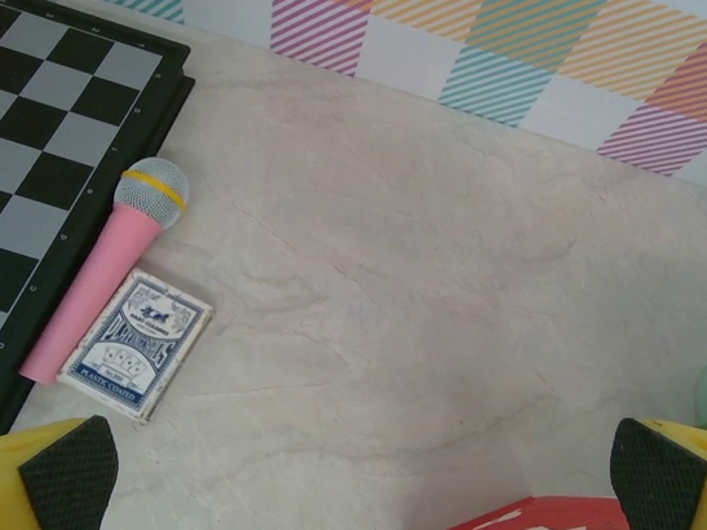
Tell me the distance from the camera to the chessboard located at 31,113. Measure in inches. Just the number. 15.2
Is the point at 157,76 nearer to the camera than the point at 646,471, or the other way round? point at 646,471
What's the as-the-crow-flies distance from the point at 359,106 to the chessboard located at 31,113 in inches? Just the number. 11.0
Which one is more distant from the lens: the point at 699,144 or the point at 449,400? point at 699,144
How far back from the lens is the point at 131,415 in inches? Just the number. 13.2
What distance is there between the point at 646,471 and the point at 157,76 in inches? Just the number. 17.3
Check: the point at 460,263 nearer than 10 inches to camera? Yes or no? no
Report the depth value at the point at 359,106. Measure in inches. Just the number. 19.5
